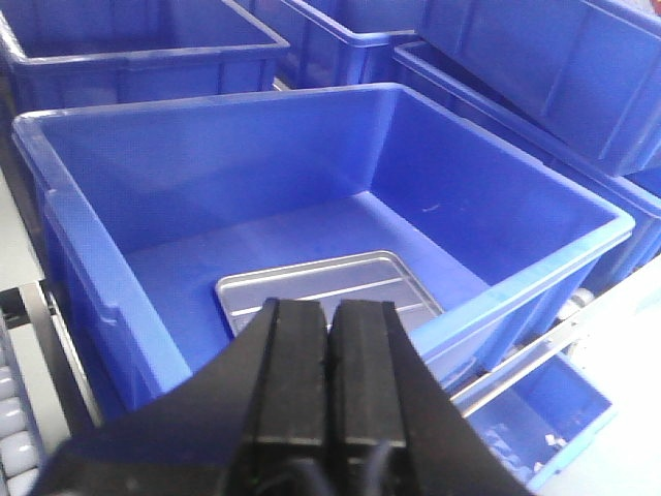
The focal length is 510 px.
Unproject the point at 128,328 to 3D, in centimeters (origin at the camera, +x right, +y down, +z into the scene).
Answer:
(-10.2, 5.5, 27.4)

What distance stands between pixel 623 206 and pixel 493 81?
0.762 feet

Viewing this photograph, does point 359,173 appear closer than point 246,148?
No

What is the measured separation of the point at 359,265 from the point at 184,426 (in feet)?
1.816

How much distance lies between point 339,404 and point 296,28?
848 millimetres

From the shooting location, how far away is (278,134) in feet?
1.967

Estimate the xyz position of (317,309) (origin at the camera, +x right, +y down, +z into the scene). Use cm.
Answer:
(0.0, 1.9, 11.5)

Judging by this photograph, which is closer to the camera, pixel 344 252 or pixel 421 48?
pixel 344 252

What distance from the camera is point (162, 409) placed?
0.073 m

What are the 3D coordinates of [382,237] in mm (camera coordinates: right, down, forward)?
(85, 16, 677)

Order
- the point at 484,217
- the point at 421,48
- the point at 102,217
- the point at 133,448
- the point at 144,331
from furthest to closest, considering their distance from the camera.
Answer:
1. the point at 421,48
2. the point at 484,217
3. the point at 102,217
4. the point at 144,331
5. the point at 133,448

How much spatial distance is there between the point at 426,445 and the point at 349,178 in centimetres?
66.0

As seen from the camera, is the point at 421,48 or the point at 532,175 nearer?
the point at 532,175

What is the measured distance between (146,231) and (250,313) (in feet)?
0.481

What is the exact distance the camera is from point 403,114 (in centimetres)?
67.8

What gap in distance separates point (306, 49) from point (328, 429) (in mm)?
833

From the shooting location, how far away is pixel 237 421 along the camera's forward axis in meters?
0.071

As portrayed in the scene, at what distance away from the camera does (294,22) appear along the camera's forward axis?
858 mm

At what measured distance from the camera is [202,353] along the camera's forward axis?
1.505 feet

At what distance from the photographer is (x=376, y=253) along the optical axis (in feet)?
2.083

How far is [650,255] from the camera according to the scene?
64.4 centimetres

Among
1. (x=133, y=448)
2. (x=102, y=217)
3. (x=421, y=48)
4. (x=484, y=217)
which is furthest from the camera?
(x=421, y=48)

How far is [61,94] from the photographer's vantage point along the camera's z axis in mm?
572
